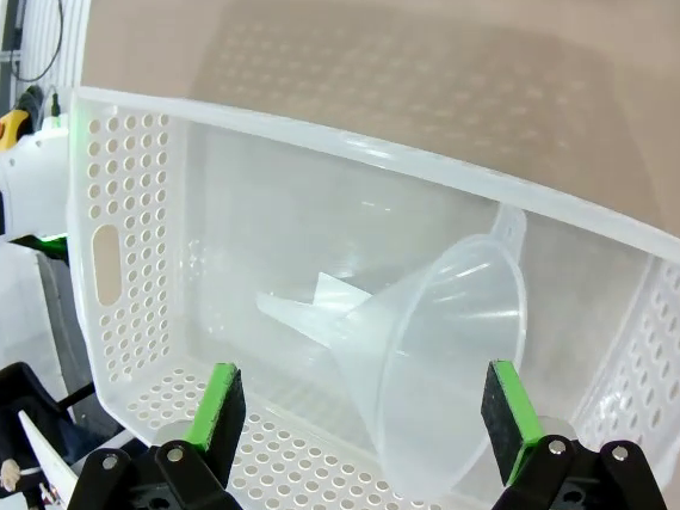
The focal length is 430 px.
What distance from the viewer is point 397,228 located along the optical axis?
20.2 centimetres

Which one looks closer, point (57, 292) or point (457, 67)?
point (457, 67)

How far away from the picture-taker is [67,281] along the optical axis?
2.129 meters

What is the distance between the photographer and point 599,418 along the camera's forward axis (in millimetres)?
163

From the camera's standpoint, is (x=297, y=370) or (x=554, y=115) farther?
(x=297, y=370)

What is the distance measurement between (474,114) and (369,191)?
6.2cm

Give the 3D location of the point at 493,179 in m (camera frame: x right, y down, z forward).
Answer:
(0.039, -0.019, 0.105)

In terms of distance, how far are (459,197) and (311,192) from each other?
76 millimetres

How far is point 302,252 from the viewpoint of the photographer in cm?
23.3

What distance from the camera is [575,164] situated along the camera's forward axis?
0.155 metres

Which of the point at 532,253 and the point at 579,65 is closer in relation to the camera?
the point at 579,65

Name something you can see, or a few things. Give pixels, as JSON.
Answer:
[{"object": "translucent plastic funnel", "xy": [436, 348]}]

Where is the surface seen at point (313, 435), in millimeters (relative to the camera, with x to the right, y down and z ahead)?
(-18, 120, 270)

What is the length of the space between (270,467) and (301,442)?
29 mm

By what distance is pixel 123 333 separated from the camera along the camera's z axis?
25.6 cm

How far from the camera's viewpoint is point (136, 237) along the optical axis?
0.811ft

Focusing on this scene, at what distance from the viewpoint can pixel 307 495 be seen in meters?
0.227

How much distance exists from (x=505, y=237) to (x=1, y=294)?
9.499ft
